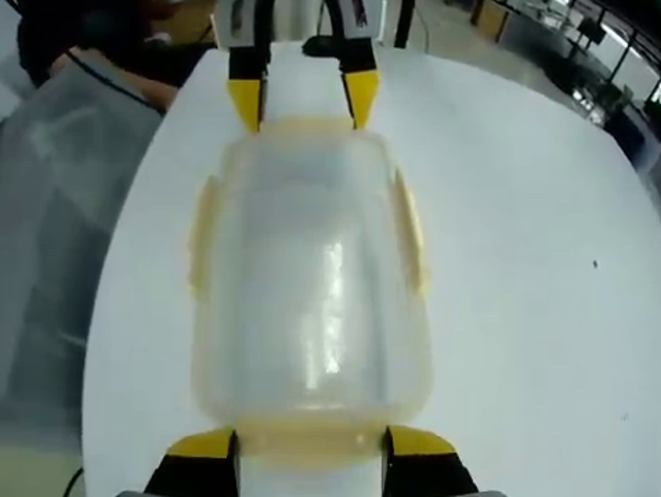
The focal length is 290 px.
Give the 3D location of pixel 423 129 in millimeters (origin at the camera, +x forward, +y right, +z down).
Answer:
(351, 123, -159)

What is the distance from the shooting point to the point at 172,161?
296 mm

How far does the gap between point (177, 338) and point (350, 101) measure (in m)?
0.214

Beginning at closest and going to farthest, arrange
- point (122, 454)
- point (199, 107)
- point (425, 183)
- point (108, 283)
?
point (122, 454)
point (108, 283)
point (425, 183)
point (199, 107)

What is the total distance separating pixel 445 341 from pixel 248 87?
0.235m

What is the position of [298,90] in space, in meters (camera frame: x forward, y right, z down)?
(0.376, -0.042, -0.229)

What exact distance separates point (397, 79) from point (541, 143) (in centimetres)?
27.4

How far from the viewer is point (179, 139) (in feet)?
1.039

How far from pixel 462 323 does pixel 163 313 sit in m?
0.252

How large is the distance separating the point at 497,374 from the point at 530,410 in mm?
55

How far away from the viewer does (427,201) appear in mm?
287

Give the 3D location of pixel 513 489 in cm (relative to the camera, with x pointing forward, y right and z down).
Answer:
(15.1, 17.0, 19.9)

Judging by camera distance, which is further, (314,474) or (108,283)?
(108,283)

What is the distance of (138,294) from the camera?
0.711 feet

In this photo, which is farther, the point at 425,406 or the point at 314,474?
the point at 425,406

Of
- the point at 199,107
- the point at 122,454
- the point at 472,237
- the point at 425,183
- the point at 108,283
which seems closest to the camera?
the point at 122,454

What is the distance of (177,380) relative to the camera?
0.609 ft

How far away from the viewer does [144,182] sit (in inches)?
11.03

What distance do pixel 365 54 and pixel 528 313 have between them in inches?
10.26

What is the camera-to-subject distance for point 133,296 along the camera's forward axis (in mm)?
215

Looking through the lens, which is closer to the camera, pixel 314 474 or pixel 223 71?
pixel 314 474

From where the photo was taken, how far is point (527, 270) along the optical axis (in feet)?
0.850

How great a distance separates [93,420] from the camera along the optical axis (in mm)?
156
